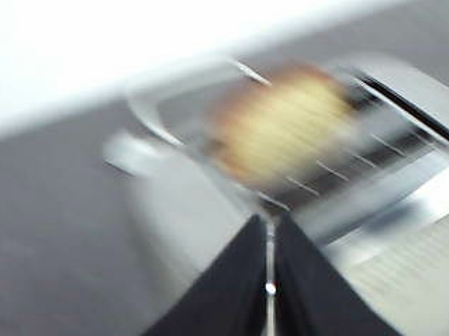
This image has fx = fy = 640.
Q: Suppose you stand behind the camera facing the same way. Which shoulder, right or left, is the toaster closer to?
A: right
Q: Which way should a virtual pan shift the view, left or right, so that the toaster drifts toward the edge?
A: left
